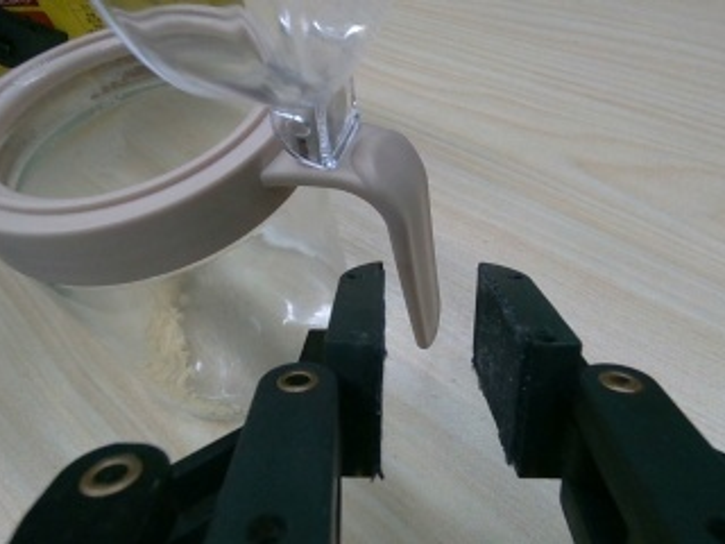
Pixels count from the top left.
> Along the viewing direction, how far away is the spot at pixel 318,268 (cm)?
19.5
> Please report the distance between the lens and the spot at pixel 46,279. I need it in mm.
100
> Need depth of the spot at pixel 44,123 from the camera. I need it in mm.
128
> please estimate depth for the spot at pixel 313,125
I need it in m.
0.089
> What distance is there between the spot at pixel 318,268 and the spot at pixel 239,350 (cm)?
4.3
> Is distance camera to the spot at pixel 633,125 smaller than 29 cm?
Yes.
